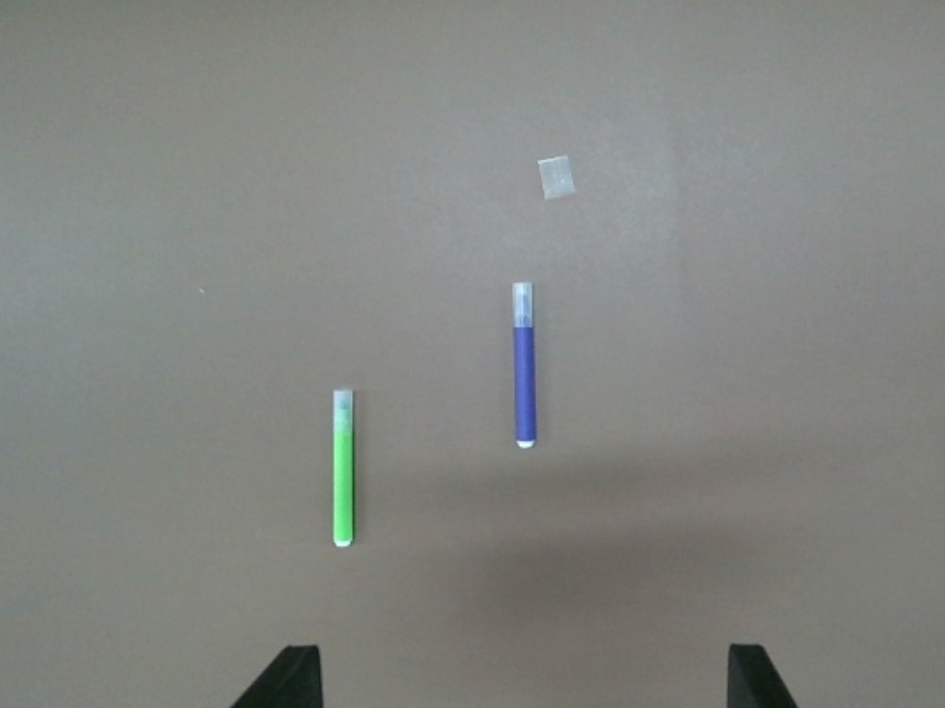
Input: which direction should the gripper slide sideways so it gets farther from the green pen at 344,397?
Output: right
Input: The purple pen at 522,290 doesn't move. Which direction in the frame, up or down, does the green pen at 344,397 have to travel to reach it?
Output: up
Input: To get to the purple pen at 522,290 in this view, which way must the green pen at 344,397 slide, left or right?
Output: right
